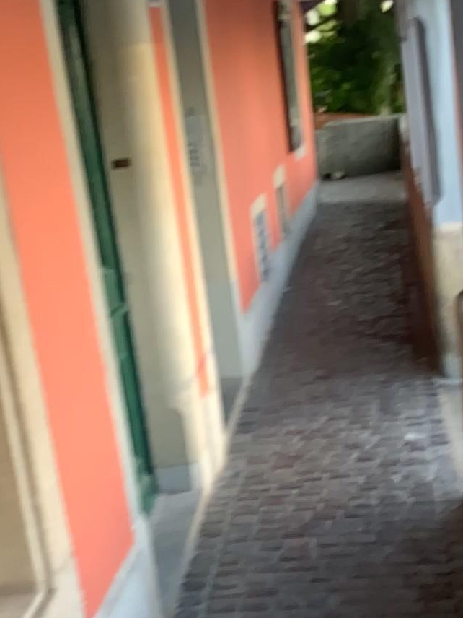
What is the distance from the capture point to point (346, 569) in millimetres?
3479

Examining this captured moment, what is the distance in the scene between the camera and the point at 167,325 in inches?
167

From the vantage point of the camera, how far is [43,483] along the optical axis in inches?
90.5

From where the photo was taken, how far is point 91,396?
2792mm

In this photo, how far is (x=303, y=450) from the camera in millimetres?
4650

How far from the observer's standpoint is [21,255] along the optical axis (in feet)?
7.73

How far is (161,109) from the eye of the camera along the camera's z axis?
4424 mm

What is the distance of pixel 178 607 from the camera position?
334 cm

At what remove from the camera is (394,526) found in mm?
3799
